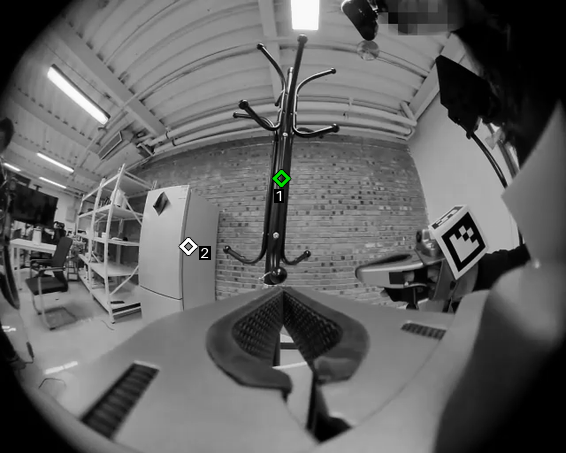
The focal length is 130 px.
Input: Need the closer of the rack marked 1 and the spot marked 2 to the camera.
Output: rack marked 1
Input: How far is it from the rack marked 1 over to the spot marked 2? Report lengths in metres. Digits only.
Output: 0.97
